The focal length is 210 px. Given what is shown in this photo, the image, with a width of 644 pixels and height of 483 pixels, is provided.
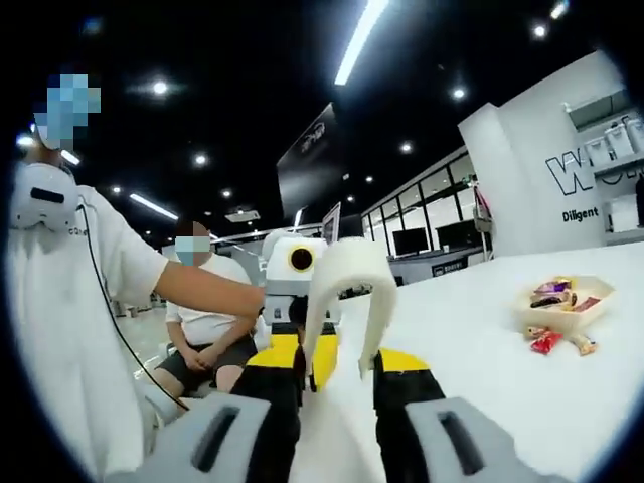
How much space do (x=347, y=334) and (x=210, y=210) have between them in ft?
16.398

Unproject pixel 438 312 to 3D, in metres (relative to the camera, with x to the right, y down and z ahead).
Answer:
(0.212, 0.124, 0.385)

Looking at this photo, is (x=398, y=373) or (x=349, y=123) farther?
(x=349, y=123)

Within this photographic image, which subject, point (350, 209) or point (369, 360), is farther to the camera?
point (350, 209)

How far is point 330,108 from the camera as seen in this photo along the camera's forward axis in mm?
719

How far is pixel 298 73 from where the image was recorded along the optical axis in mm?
1608

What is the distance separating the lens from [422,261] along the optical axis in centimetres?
219.3

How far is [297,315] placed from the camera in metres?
0.205

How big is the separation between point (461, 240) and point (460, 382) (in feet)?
9.693

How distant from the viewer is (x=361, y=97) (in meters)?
2.121

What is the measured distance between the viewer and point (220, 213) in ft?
14.971

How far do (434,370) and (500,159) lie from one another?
2.712 meters

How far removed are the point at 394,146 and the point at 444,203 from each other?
1.451 meters

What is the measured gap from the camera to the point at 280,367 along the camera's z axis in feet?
0.265

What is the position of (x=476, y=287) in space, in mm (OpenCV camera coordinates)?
(394, 98, 489)

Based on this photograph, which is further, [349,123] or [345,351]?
[349,123]

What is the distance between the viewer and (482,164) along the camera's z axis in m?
2.035

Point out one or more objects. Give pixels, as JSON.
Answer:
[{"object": "container", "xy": [564, 305]}, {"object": "white table", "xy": [503, 392]}]
